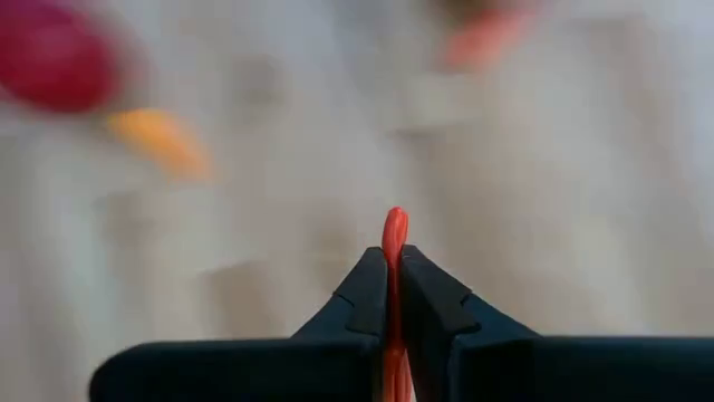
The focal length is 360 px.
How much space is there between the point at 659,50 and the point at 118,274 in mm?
345

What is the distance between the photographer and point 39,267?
0.214 m

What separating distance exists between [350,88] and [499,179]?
10.2 cm

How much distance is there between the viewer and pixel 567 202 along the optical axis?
0.206 metres

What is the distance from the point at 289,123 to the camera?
0.215 meters

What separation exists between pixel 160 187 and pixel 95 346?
101 mm

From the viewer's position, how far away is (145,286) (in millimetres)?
211

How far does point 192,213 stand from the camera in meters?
0.213

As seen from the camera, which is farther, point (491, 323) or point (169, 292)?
point (169, 292)

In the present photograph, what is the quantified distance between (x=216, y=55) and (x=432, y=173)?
14.9 centimetres

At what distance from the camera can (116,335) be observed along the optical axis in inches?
8.28

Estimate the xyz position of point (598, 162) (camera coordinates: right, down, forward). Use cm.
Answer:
(13.5, -2.3, 20.7)

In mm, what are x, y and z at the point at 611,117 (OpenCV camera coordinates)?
(144, -49, 208)

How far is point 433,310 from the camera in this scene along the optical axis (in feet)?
0.223

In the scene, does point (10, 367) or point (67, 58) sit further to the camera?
point (10, 367)

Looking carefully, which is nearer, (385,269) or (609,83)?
(385,269)

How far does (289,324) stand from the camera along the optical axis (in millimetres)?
207

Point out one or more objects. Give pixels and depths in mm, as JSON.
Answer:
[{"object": "little pepper", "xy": [393, 239], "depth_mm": 110}]
